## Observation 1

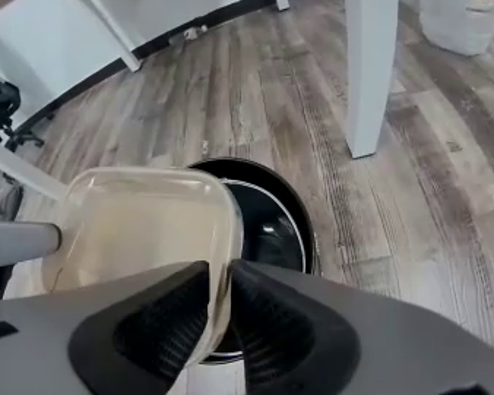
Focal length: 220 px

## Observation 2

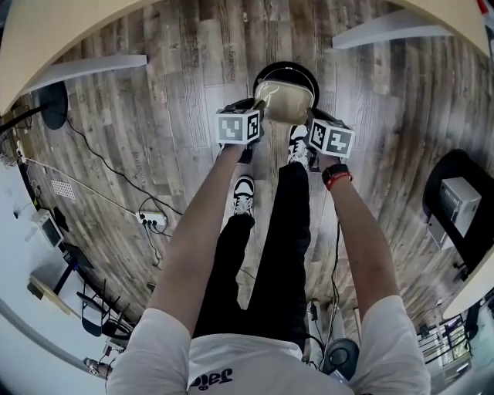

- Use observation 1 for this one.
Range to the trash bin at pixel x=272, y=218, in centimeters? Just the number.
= 27.9
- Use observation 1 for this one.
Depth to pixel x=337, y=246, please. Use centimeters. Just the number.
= 44.3
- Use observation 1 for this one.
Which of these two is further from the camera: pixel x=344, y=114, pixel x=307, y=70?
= pixel x=307, y=70
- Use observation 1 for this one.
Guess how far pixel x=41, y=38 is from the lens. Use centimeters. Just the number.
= 88.8
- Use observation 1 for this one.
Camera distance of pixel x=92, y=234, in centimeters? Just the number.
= 15.1
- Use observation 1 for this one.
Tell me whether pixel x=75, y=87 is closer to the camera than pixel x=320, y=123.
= No
